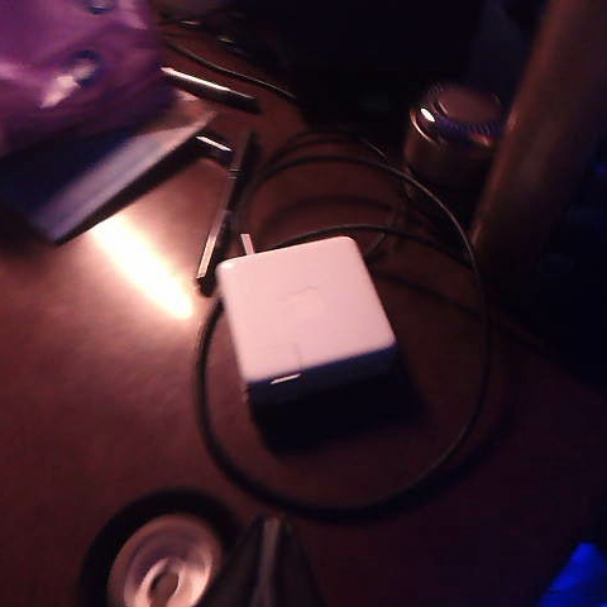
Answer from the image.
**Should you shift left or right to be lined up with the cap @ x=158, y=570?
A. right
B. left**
B. left

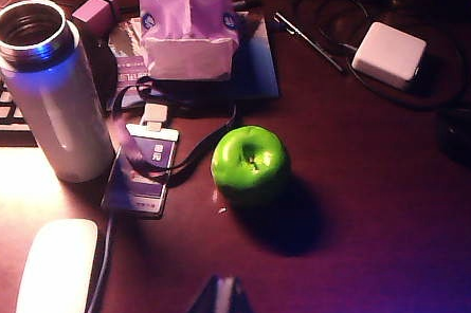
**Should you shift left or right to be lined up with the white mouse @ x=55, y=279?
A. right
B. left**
B. left

